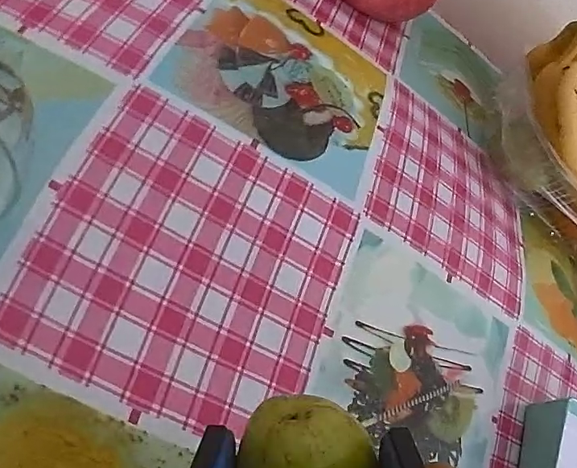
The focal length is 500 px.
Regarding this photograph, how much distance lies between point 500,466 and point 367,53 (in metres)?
0.268

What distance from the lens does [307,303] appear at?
211 mm

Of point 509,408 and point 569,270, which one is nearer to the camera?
point 509,408

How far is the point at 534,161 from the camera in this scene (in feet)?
0.949

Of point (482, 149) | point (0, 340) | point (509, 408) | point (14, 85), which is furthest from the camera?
point (482, 149)

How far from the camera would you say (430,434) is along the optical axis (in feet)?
0.718

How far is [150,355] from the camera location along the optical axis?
0.169 meters

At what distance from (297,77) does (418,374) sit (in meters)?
0.166

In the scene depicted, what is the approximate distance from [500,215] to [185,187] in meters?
0.214

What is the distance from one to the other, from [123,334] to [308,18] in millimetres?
221

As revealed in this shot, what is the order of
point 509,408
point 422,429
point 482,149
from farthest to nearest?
point 482,149
point 509,408
point 422,429

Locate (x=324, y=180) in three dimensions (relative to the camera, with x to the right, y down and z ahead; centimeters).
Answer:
(1.7, -2.6, 23.9)

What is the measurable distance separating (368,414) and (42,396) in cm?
13.7

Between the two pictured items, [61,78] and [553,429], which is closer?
[61,78]

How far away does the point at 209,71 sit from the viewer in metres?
0.229

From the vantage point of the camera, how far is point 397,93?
0.304m

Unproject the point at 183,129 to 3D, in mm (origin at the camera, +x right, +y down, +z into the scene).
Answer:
(-46, -47, 212)

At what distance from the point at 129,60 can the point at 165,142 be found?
4.7 cm

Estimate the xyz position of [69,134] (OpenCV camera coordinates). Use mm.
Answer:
(-88, -43, 185)

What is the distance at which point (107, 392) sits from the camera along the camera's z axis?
0.156 m

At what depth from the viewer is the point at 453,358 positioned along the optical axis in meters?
0.243

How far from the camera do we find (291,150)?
236 millimetres

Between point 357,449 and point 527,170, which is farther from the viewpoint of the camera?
point 527,170
